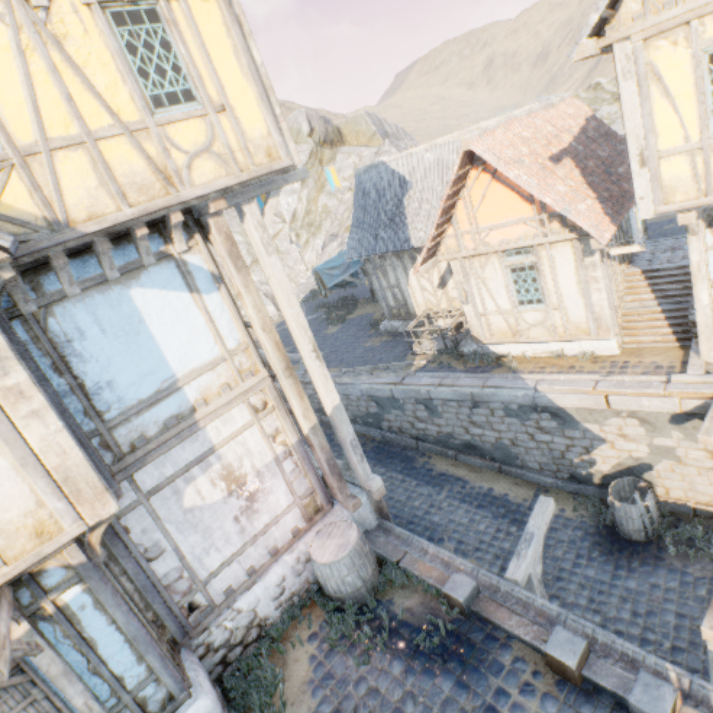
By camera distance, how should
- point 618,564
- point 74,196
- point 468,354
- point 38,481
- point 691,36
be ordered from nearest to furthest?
1. point 38,481
2. point 74,196
3. point 691,36
4. point 618,564
5. point 468,354

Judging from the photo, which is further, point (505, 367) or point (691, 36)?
point (505, 367)

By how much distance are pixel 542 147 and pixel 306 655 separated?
12.6 meters

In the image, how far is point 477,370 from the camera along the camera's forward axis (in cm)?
1380

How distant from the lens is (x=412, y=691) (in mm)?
6574

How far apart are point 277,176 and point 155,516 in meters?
5.49

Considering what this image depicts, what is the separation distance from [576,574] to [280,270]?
9.40m

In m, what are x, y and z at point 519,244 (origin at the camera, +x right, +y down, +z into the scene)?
(4.25, -2.95, 11.72)

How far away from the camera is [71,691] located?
225 inches

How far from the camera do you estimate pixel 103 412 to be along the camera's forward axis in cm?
654

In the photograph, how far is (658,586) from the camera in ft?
31.9

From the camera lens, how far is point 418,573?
8045mm

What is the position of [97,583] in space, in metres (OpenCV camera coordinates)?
(-3.06, 2.67, 5.82)

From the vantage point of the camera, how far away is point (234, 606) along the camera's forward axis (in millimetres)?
7860

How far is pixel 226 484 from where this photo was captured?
305 inches

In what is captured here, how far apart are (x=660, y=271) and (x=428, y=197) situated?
7837 mm

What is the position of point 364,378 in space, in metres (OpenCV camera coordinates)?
(0.30, 0.71, 15.79)

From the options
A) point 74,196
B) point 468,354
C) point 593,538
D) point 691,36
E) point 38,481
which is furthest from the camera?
point 468,354

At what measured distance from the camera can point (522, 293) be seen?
1266 centimetres

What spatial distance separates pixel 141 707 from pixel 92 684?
30.7 inches

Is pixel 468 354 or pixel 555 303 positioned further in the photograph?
pixel 468 354

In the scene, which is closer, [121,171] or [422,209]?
[121,171]

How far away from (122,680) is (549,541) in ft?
30.9
